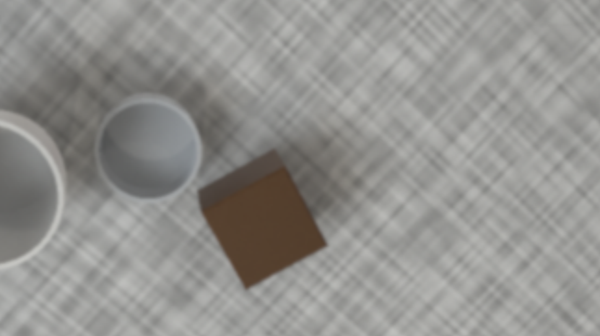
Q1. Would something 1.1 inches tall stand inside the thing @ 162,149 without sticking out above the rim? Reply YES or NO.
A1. NO

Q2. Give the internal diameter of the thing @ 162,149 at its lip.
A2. approx. 1.5 inches

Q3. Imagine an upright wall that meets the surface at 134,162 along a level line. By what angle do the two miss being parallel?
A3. approx. 90°

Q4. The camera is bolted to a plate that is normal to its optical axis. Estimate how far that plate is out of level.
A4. approx. 15°

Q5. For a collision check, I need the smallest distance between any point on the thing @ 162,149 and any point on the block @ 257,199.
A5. approx. 0.3 inches

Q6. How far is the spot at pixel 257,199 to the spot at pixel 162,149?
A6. approx. 1.9 inches

